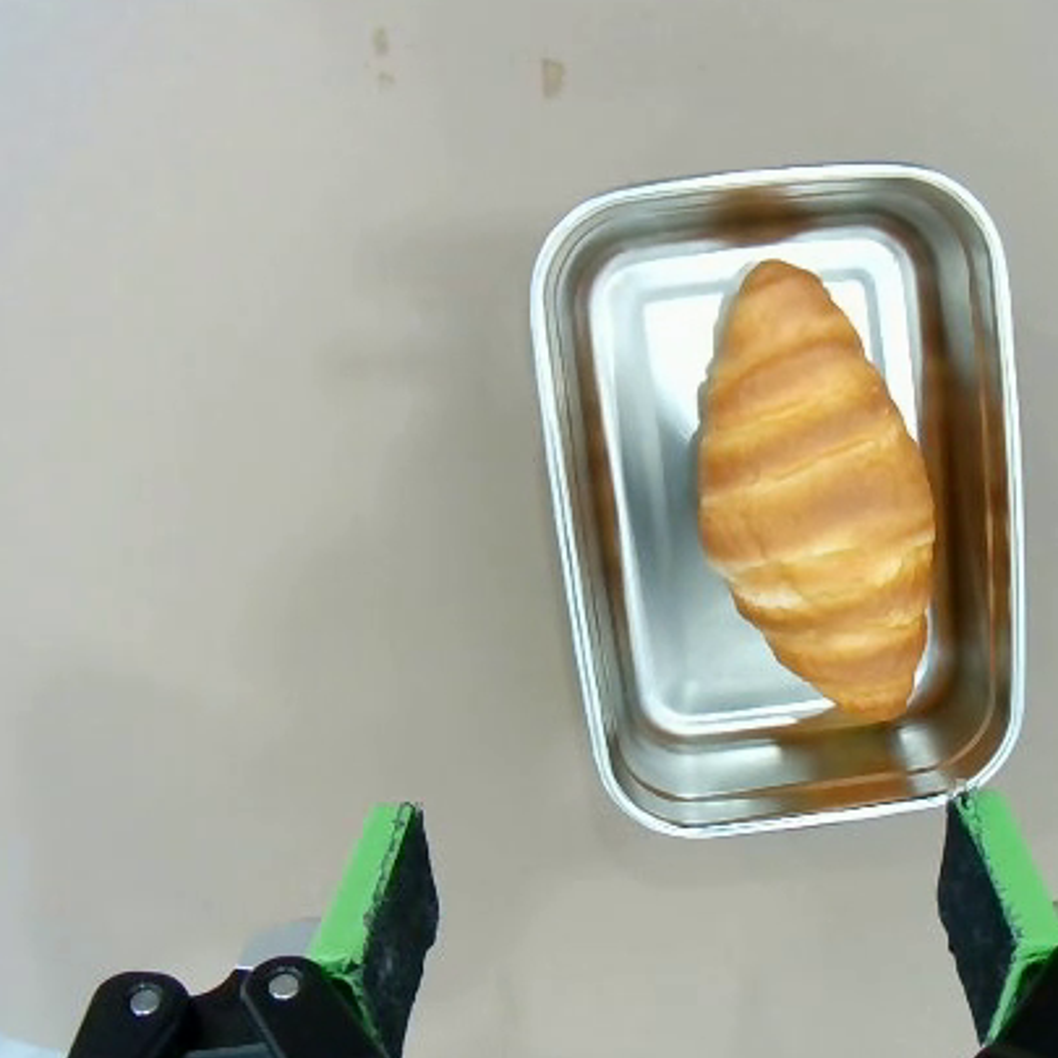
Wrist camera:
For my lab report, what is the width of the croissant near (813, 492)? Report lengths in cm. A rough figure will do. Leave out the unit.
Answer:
7
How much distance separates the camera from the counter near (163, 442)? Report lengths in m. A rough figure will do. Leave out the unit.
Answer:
0.30
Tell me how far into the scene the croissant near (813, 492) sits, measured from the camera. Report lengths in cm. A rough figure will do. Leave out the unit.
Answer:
26
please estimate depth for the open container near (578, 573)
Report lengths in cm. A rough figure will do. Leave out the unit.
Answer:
26
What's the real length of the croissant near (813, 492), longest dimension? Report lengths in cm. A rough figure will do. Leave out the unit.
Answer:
13
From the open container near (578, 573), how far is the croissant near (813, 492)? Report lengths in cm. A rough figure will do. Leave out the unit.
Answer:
7
